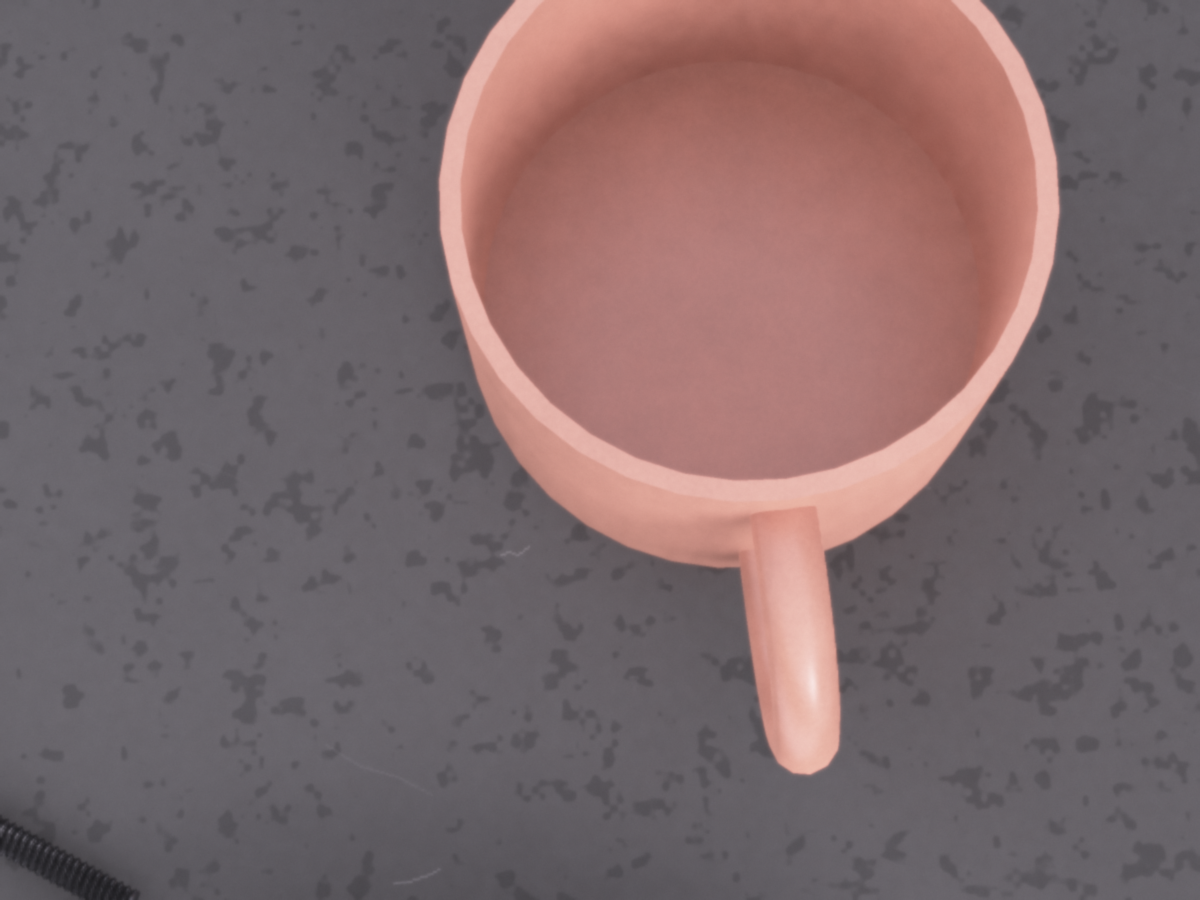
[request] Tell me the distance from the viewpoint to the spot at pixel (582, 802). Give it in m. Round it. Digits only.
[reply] 0.50
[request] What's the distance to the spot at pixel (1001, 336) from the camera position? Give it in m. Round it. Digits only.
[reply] 0.43
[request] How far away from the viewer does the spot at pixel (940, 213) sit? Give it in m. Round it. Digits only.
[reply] 0.51
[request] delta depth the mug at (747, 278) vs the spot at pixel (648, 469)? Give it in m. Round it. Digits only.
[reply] 0.08
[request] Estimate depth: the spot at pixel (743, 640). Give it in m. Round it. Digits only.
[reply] 0.50
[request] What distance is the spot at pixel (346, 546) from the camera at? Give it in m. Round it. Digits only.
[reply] 0.50
